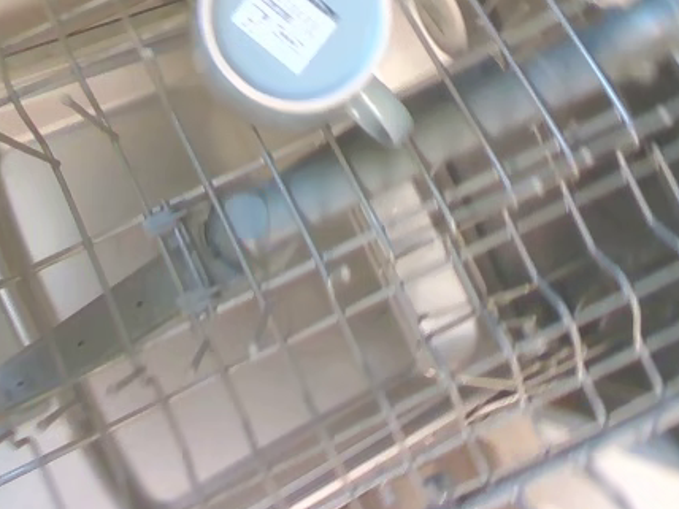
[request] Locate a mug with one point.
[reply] (294, 19)
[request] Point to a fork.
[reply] I can't find the fork in this picture.
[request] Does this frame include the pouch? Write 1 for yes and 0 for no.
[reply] 0
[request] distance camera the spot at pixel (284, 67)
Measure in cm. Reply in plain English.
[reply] The camera is 37.2 centimeters from the spot at pixel (284, 67).
